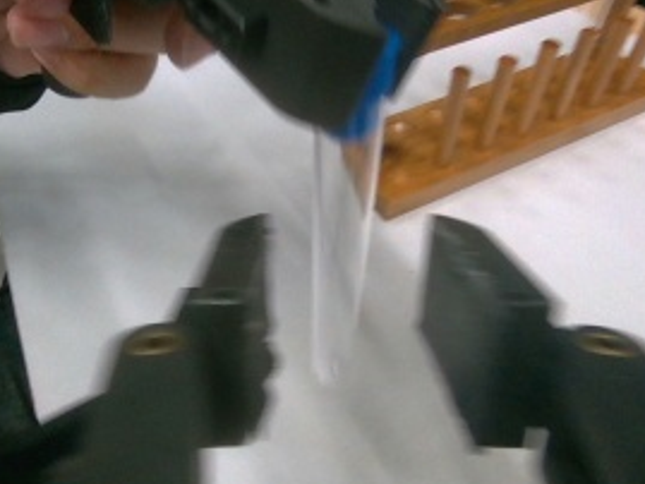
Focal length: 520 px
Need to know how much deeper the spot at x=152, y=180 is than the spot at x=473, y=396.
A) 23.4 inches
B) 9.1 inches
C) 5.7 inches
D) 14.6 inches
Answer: B) 9.1 inches
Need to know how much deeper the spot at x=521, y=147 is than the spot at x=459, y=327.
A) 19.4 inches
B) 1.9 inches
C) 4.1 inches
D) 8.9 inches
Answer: D) 8.9 inches
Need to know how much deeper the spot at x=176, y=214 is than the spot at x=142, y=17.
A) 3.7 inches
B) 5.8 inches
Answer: B) 5.8 inches
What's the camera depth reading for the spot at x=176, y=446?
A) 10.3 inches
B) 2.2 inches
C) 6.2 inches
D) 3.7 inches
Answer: B) 2.2 inches
